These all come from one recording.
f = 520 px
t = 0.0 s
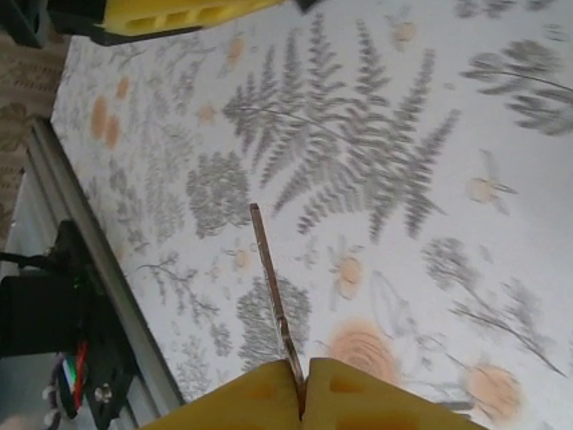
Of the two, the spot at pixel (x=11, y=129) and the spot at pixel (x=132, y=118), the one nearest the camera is the spot at pixel (x=132, y=118).
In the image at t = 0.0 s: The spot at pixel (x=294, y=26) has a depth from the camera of 26 centimeters.
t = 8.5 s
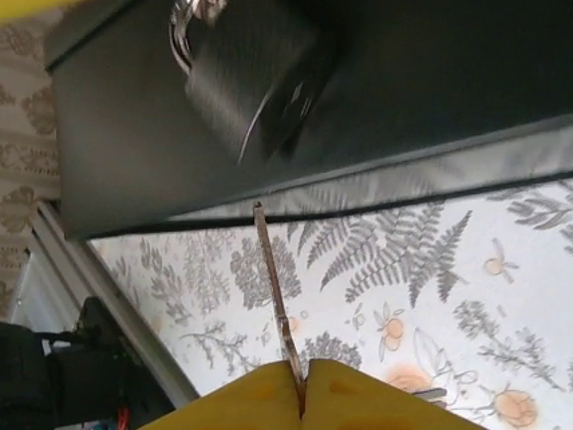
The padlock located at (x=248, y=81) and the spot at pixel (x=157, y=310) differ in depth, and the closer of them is the padlock located at (x=248, y=81).
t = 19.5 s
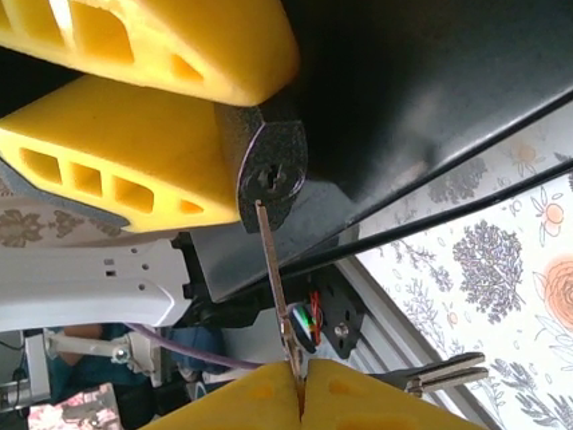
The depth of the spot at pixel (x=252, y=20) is 9 centimeters.
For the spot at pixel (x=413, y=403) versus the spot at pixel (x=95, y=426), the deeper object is the spot at pixel (x=95, y=426).
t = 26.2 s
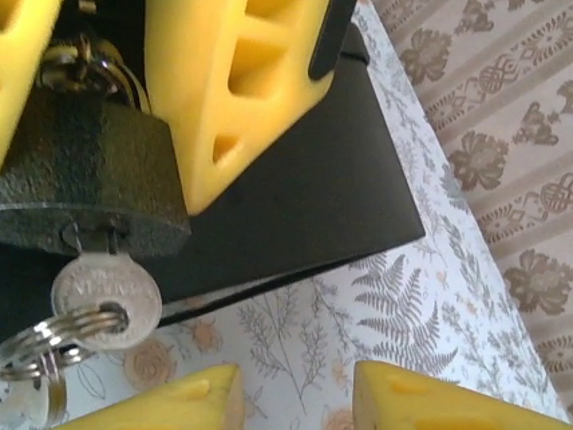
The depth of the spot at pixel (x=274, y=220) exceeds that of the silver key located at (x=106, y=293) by 6 centimeters.
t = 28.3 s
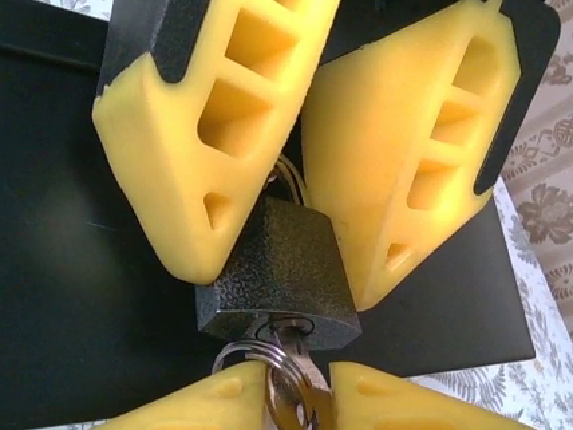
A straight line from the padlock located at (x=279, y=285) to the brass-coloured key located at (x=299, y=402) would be 2 centimeters long.
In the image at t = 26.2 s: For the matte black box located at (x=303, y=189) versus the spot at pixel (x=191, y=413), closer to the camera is the spot at pixel (x=191, y=413).
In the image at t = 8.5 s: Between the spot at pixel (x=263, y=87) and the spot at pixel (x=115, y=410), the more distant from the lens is the spot at pixel (x=115, y=410).
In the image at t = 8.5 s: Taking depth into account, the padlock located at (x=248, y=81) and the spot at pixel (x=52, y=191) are 68 centimeters apart.
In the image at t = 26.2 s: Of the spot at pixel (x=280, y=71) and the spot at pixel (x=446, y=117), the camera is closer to the spot at pixel (x=280, y=71).
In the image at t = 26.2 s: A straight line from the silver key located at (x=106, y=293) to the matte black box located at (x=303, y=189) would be 8 centimeters long.
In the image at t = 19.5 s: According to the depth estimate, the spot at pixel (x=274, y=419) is 7 centimeters from the camera.
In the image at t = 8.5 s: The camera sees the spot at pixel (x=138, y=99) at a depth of 16 centimeters.
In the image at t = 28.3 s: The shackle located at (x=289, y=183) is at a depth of 12 centimeters.
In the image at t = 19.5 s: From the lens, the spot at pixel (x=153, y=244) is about 45 centimeters away.
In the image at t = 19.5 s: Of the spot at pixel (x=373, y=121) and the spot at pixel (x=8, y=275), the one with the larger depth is the spot at pixel (x=8, y=275).
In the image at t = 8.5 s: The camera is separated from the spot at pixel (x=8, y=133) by 64 centimeters.
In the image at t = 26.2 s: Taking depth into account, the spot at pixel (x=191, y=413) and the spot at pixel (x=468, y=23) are 58 centimeters apart.
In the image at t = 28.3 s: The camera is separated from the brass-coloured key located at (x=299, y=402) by 9 centimeters.
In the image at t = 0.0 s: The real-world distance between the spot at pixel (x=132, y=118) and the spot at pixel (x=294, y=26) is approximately 20 centimeters.
